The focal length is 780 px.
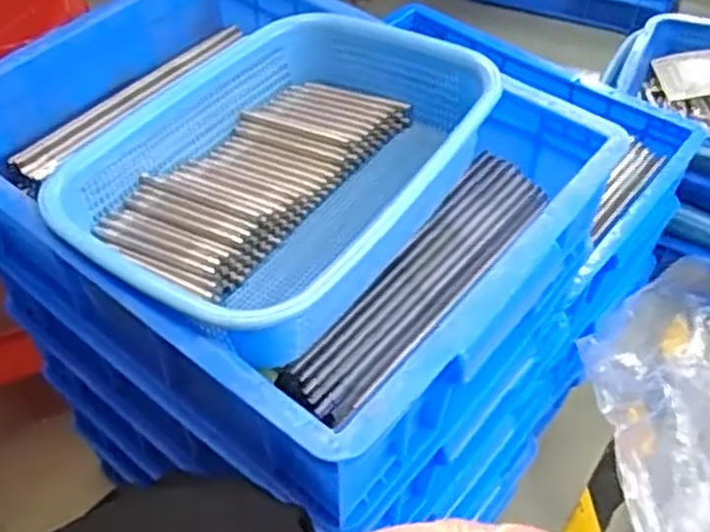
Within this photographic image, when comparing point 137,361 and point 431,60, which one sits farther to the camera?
point 431,60

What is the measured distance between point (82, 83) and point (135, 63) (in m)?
0.057

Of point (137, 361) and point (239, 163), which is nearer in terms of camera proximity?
point (137, 361)

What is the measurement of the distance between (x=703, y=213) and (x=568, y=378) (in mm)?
277

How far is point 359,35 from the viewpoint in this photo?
1.932ft

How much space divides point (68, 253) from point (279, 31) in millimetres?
258

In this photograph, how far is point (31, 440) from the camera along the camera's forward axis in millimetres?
940

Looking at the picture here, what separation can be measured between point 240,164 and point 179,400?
0.177 meters

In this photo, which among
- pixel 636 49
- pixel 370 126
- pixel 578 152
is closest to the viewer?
pixel 578 152

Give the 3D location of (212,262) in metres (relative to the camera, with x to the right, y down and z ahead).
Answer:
(-0.089, -0.003, 0.482)

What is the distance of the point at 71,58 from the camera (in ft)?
1.959

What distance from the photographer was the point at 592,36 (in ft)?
4.989

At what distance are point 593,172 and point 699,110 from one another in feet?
1.850

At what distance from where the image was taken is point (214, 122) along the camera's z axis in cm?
57.0

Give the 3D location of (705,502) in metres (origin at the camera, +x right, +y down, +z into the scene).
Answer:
(0.365, 0.246, 0.823)

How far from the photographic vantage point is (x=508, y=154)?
22.18 inches

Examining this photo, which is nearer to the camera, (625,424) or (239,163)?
(239,163)

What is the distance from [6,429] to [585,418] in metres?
0.684

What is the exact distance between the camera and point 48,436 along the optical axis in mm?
942

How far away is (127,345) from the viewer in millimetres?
517

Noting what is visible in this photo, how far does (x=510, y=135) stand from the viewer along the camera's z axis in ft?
1.820

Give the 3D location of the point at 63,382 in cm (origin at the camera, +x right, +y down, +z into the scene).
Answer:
(-27.8, 11.1, 74.2)

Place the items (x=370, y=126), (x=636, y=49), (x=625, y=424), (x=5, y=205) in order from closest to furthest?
1. (x=5, y=205)
2. (x=370, y=126)
3. (x=625, y=424)
4. (x=636, y=49)
